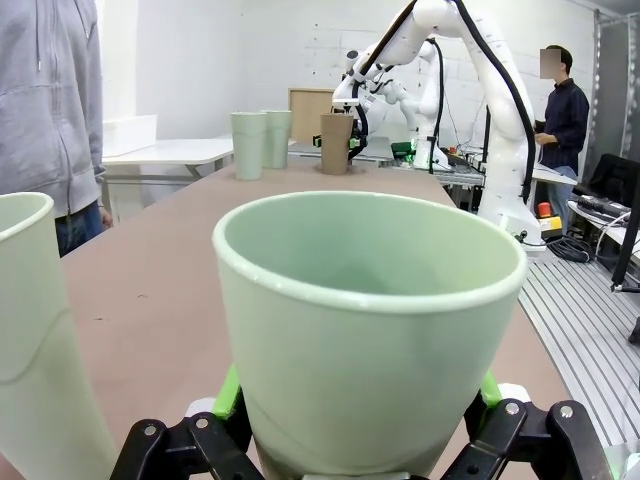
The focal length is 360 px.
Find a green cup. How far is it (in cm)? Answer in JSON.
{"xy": [247, 124], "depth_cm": 78.7}
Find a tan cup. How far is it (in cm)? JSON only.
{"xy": [336, 124], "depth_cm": 90.0}
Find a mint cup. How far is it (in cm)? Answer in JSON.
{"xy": [367, 315], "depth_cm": 6.1}
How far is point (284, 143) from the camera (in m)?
0.971
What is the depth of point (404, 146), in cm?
235.9
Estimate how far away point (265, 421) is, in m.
0.089
